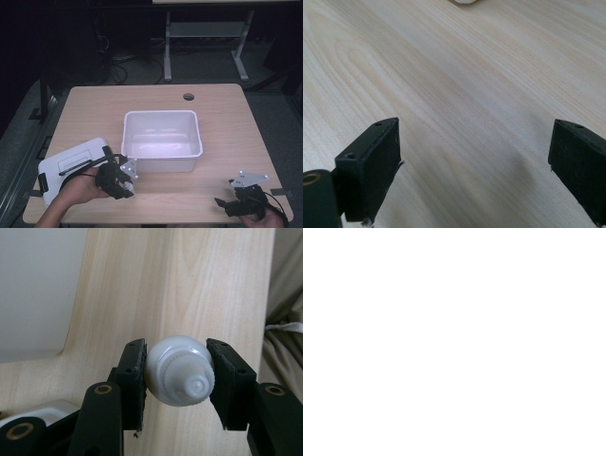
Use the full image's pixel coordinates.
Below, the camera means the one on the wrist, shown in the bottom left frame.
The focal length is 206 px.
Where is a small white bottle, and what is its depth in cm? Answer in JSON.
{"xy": [180, 371], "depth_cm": 7.9}
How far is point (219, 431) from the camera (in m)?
0.160
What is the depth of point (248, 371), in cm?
7.4
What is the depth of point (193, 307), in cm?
16.5
